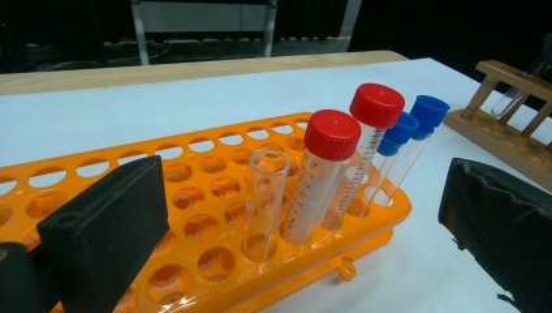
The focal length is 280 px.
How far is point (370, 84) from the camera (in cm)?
12.3
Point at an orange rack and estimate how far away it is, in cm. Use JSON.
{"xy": [198, 277], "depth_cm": 12.9}
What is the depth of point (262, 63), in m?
0.50
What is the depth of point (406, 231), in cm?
22.9
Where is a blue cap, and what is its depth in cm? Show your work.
Position in the image: (397, 134)
Edges: (382, 154), (412, 117)
Apparent span = sqrt((412 - 382)**2 + (154 - 117)**2) = 48 px
Physical span ~ 2.2 cm
Distance = focal length * physical span / apparent span = 280 * 2.2 / 48 = 12.8 cm
